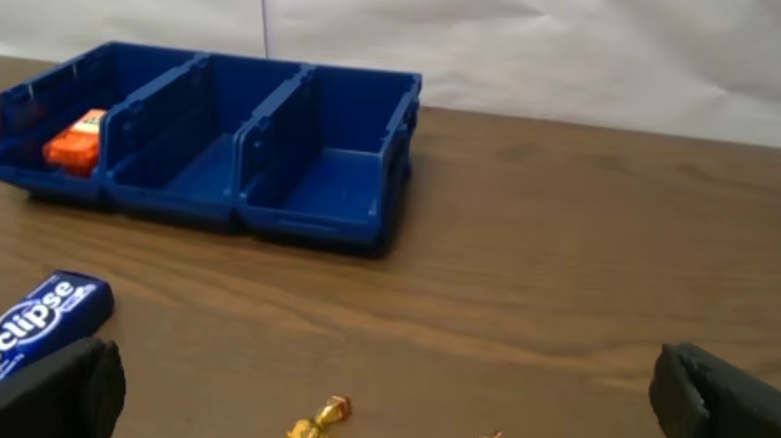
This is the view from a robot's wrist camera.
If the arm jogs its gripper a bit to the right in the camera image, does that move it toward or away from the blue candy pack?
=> Away from.
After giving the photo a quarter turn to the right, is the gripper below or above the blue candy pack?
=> Below.
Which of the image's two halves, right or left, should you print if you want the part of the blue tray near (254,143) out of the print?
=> Right.
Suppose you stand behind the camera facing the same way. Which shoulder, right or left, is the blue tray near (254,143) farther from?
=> Right.
